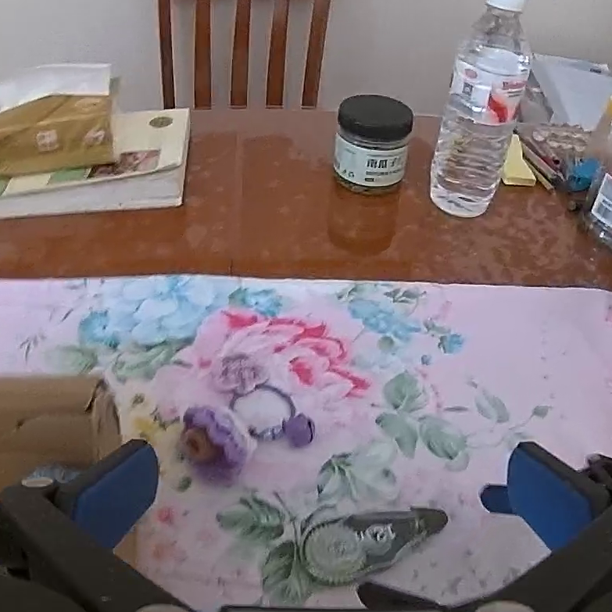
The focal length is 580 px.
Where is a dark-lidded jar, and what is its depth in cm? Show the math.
Position in the image: (374, 144)
Edges: (334, 138), (407, 148)
Apparent size = sqrt((407 - 334)^2 + (148 - 138)^2) = 74 px
Physical size ≈ 6.9 cm
Depth = focal length * physical size / apparent size = 580 * 6.9 / 74 = 54.1 cm
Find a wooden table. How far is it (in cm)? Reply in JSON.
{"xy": [261, 223], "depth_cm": 51.7}
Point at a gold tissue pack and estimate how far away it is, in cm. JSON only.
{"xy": [50, 129], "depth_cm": 48.2}
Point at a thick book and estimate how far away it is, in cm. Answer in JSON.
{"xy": [81, 184], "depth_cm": 49.3}
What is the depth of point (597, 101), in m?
1.061
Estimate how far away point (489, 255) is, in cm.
51.4
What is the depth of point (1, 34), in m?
1.108
